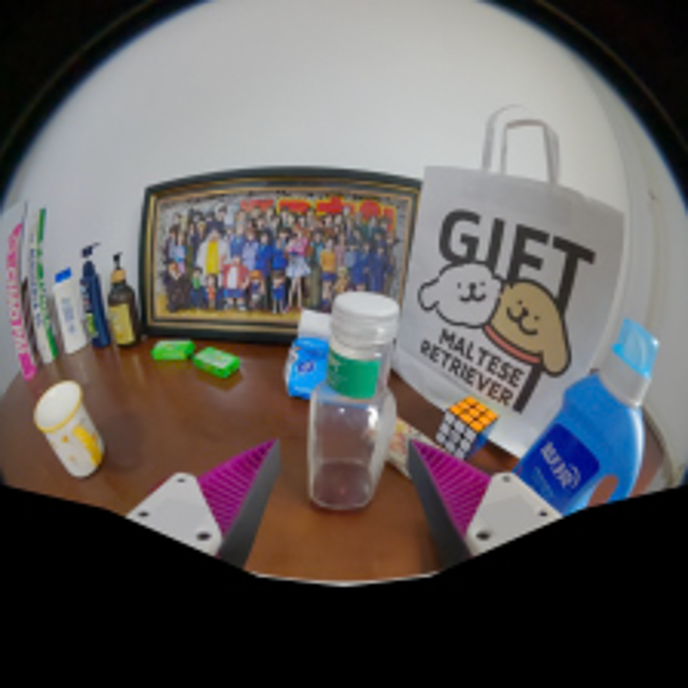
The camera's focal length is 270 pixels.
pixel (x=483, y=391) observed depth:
32 cm
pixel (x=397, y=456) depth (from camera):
28 cm
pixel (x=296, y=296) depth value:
49 cm
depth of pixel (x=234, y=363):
41 cm
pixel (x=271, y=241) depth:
46 cm
